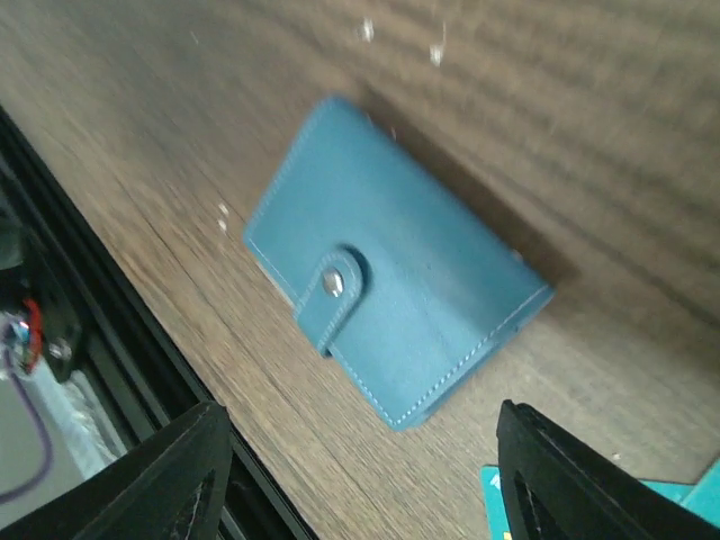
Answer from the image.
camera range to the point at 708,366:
116 millimetres
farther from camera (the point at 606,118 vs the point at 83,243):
the point at 83,243
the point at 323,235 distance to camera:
163 millimetres
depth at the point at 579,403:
135 millimetres
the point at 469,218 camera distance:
135 millimetres
